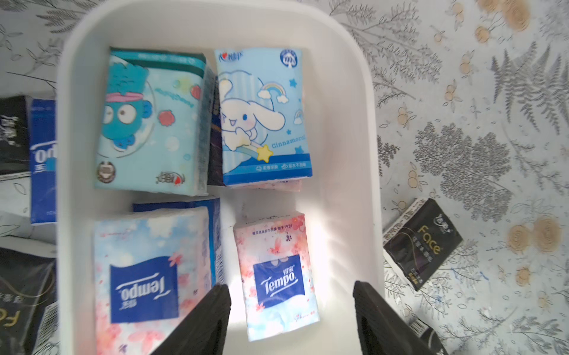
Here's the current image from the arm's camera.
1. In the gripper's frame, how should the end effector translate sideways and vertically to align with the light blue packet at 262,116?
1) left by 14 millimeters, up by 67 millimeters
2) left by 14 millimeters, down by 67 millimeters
1
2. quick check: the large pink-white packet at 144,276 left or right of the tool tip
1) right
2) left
2
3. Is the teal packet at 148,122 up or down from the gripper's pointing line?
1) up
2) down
1
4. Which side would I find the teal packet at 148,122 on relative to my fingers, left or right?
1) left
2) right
1
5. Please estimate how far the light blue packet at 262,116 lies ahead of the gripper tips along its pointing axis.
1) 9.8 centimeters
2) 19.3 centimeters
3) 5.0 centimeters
3
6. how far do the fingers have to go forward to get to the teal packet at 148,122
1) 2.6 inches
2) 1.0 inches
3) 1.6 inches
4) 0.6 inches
3
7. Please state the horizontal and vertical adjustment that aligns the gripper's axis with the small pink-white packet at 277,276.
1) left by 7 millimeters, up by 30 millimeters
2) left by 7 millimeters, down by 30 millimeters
2
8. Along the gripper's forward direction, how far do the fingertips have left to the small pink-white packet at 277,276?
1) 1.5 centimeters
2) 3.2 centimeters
2
